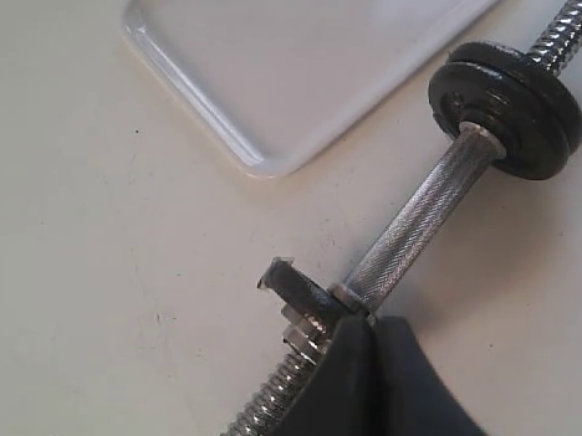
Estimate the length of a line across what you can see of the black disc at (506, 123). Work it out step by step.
Physical size ≈ 8.8 cm
Endpoints: (434, 74), (564, 163)
Apparent size = √((564 − 434)² + (163 − 74)²) = 158 px
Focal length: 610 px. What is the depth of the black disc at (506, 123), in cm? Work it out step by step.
Distance from the camera = focal length × physical size / apparent size = 610 × 8.8 / 158 = 34.0 cm
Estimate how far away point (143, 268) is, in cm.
40.1
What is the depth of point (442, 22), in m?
0.436
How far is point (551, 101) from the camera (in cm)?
31.7
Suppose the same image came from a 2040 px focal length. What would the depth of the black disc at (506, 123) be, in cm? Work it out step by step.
Distance from the camera = focal length × physical size / apparent size = 2040 × 8.8 / 158 = 113.6 cm
